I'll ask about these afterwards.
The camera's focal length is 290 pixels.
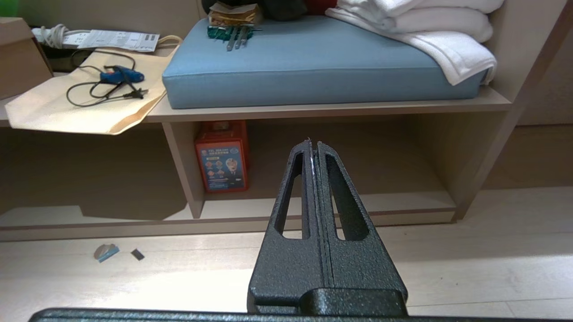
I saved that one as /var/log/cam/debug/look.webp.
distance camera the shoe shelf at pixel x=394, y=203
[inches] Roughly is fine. 35 inches.
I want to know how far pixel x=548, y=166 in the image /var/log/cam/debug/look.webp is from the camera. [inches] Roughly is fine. 43 inches.
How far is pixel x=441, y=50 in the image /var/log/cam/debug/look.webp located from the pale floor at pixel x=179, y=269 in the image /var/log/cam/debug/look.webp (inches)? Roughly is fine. 33 inches.
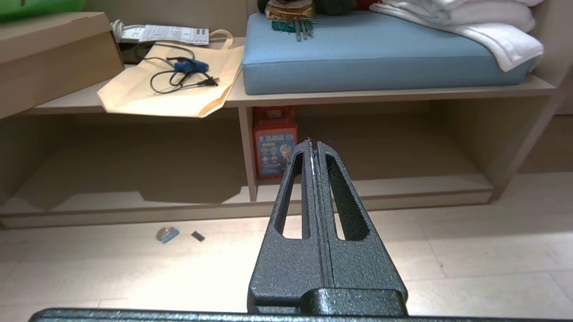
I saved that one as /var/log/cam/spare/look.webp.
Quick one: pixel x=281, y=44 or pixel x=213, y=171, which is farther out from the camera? Pixel x=213, y=171.
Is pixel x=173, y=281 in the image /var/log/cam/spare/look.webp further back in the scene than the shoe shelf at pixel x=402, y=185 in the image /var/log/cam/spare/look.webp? No.
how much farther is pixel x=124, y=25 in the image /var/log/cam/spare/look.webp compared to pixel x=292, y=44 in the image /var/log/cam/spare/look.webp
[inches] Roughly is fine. 11 inches.
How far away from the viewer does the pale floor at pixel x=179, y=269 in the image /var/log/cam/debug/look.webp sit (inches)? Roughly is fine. 31 inches.
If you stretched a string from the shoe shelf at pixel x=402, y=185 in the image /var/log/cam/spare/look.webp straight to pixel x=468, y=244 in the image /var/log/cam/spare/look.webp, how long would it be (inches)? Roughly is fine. 10 inches.
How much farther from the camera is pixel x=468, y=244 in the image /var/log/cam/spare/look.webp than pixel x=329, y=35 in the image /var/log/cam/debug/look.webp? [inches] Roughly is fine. 5 inches.
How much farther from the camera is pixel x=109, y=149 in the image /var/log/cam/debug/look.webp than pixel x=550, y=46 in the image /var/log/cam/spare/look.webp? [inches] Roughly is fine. 13 inches.
